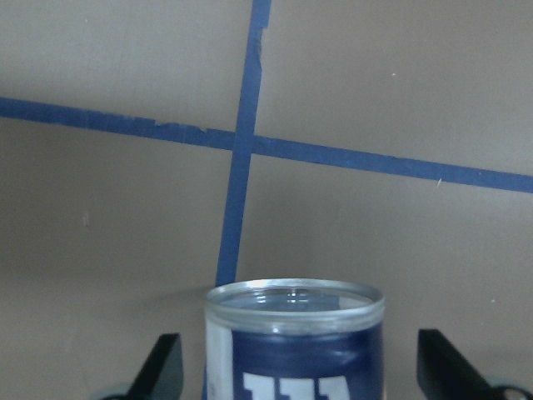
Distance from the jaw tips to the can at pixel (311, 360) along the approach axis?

The gripper's remaining advance to be level with the can at pixel (311, 360) is 22 millimetres.

